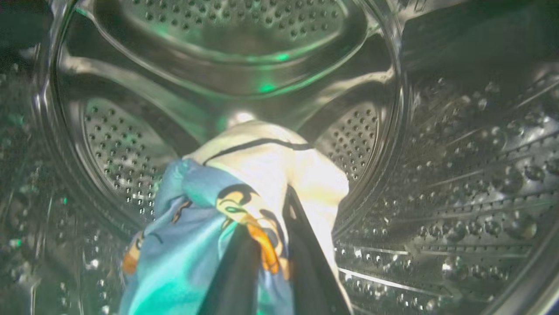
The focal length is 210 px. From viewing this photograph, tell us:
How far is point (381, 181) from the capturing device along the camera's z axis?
31.5 centimetres

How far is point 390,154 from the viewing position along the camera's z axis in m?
0.306

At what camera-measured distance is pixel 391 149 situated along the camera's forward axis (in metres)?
0.304

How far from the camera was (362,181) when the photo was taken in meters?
0.324
